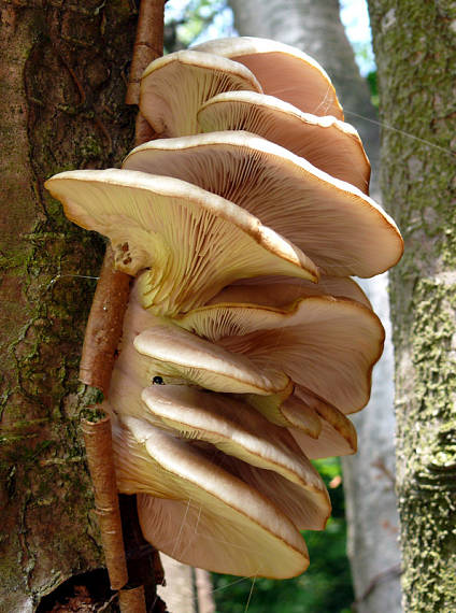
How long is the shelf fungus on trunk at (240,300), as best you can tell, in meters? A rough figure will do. 0.24
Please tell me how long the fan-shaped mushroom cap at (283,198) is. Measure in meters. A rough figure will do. 0.12
